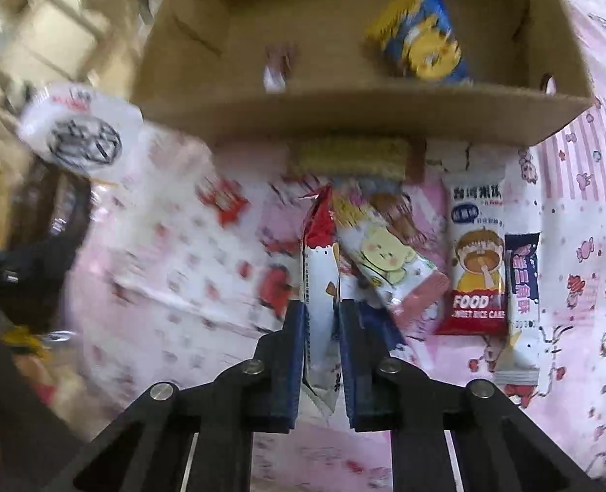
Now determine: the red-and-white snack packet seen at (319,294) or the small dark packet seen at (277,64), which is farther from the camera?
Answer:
the small dark packet
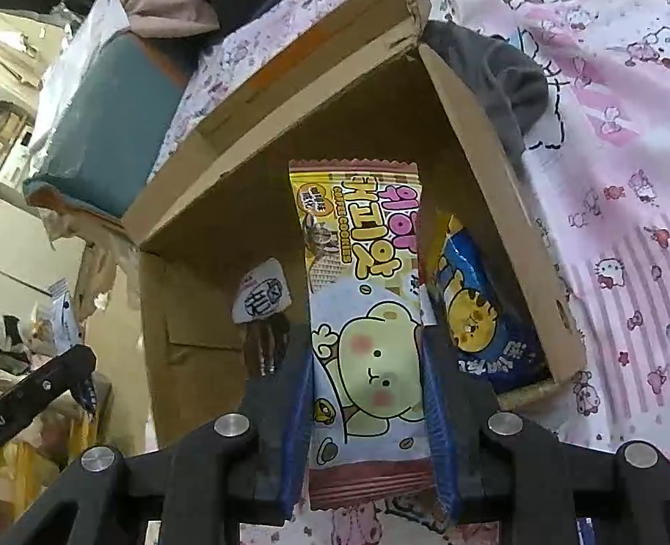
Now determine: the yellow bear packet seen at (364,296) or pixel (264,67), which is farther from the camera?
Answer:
pixel (264,67)
